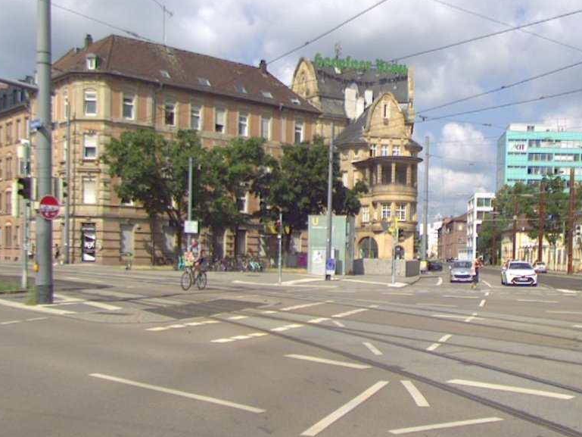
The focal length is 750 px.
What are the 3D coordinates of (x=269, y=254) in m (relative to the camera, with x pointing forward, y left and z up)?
(74.17, 2.10, -3.42)

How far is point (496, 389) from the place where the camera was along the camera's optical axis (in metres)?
8.43

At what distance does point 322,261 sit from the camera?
174ft

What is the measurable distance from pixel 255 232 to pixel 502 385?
213 ft

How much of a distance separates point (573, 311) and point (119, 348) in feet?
44.6

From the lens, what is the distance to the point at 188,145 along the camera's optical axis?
60.5m

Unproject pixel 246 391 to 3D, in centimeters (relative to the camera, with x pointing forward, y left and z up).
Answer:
(809, 48, -181)

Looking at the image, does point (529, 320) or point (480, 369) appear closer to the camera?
point (480, 369)

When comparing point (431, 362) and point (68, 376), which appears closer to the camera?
point (68, 376)

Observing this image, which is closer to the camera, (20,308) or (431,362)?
(431,362)

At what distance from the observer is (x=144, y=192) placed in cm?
5828

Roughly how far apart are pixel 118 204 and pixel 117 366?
5608 cm

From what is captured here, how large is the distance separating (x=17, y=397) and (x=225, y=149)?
52.5 meters

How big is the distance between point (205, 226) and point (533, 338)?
5085 cm

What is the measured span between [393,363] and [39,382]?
4.65 m

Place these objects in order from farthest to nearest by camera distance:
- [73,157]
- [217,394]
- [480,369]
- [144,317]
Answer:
[73,157], [144,317], [480,369], [217,394]

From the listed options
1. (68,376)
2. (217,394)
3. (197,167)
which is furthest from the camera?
(197,167)

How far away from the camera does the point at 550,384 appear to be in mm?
8770

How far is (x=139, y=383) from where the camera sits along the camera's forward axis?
8.53 metres

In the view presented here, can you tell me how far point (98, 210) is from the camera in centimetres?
6358

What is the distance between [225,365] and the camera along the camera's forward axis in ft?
32.4

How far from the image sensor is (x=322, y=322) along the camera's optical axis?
53.7ft

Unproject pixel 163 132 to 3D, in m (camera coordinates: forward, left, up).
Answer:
(67.43, 11.02, 7.15)
